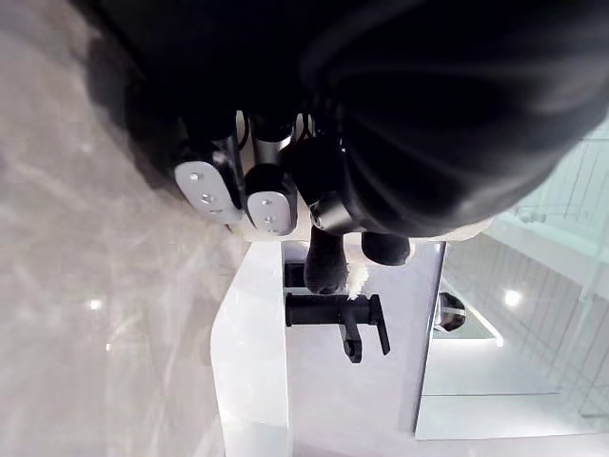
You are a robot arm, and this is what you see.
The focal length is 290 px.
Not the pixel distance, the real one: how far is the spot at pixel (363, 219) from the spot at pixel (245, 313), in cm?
approx 39.4 centimeters
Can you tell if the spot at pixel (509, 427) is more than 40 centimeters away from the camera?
yes
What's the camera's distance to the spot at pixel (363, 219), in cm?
Maybe 8.5 centimeters.
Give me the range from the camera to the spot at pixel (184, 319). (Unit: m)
Looks like 0.118 meters.
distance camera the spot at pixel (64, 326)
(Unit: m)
Estimated at 0.064 meters.
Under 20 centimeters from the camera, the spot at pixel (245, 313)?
no
